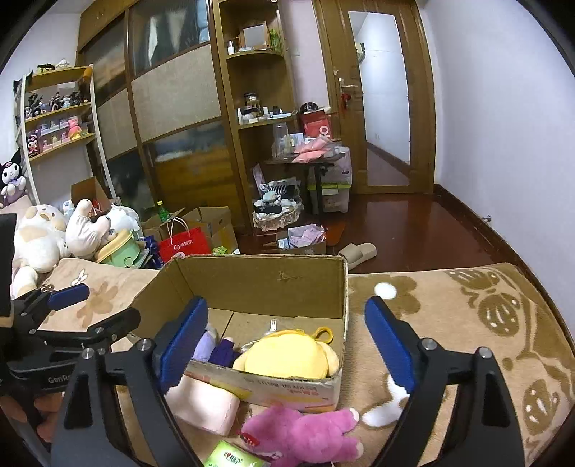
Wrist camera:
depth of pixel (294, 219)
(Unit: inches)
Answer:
roughly 50.0 in
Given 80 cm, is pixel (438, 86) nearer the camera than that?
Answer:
no
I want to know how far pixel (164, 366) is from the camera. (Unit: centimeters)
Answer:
roughly 6.3 cm
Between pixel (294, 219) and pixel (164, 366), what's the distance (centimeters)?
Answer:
roughly 122.2 cm
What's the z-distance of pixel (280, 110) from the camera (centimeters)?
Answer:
roughly 123.5 cm
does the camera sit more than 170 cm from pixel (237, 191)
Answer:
no
